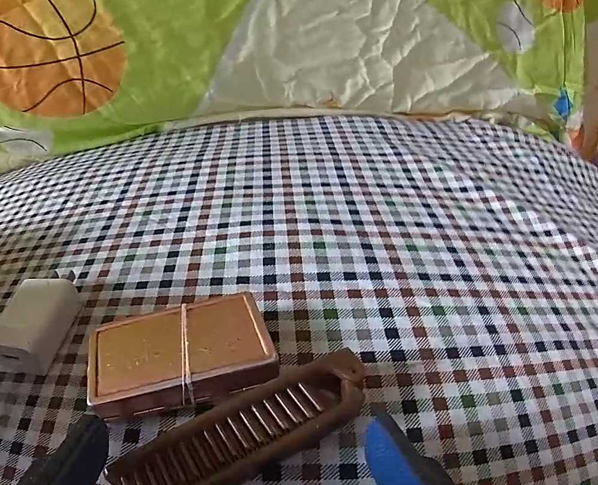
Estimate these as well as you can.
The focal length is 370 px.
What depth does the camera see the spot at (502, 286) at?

18.8 cm.

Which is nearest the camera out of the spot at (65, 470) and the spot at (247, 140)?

The spot at (65, 470).

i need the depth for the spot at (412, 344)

15.5 cm.

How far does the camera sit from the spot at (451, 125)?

37.0 cm.

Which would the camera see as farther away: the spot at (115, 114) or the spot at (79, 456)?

The spot at (115, 114).

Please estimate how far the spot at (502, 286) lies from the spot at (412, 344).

7.7 cm.

